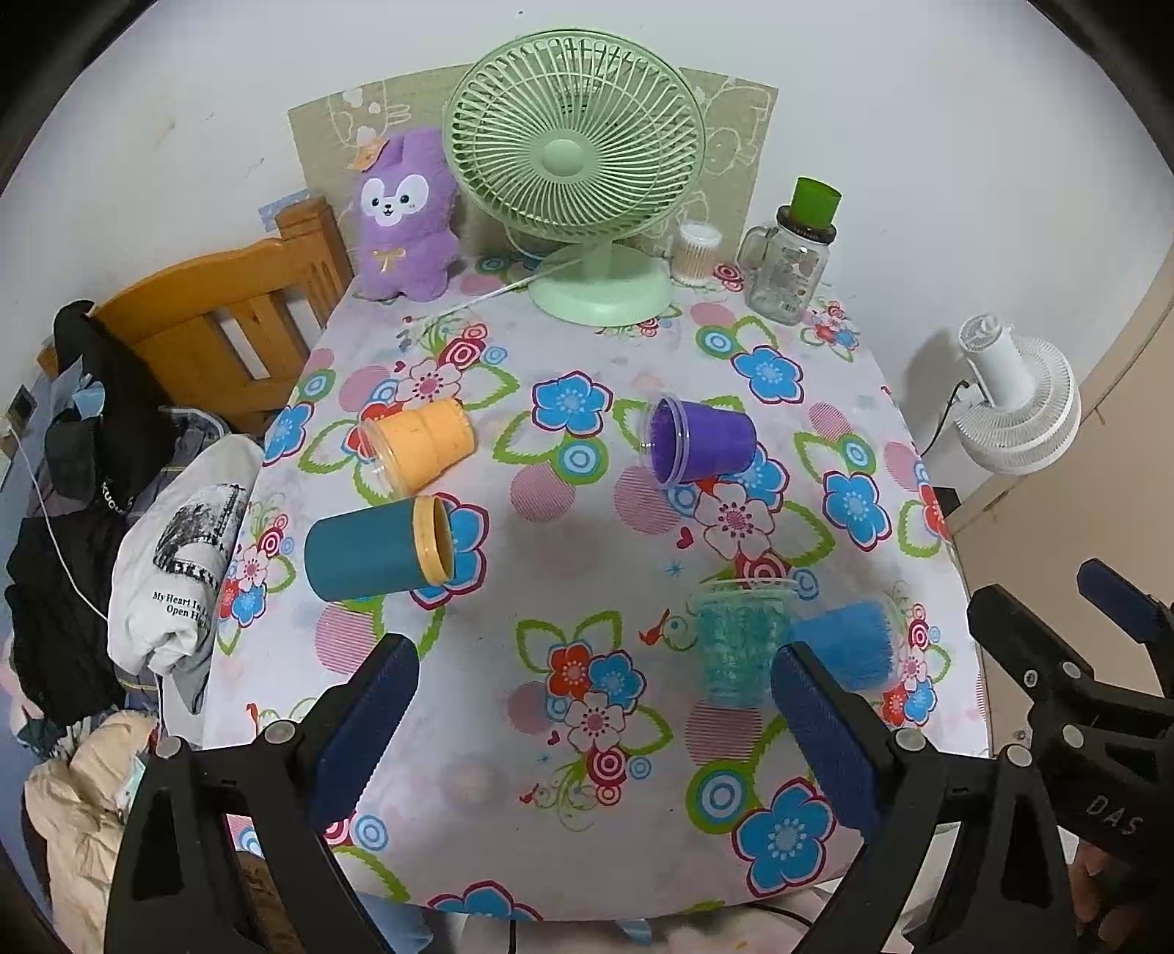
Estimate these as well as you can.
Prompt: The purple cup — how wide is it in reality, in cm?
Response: The purple cup is approximately 6 centimeters in width.

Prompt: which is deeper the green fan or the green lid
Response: Comparing the green fan with the green lid, the object at greater depth is the green lid.

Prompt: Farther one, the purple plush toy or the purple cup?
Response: In terms of distance to the camera, between the purple plush toy and the purple cup the larger belongs to the purple plush toy.

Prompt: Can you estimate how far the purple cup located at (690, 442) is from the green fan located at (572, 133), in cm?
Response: Taking depth into account, the green fan located at (572, 133) and the purple cup located at (690, 442) are 26 centimeters apart.

